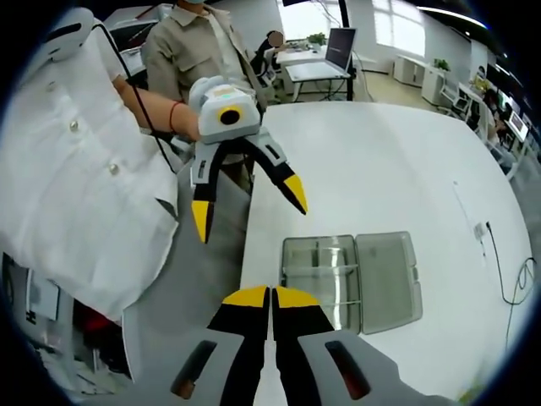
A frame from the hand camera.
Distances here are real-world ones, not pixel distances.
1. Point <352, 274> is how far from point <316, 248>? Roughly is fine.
About 8 centimetres
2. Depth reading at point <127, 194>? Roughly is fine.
About 17 centimetres
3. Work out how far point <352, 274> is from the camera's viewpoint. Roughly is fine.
About 26 centimetres
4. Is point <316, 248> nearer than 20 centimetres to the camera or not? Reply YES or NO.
NO
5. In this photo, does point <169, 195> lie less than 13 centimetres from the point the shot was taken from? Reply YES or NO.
NO
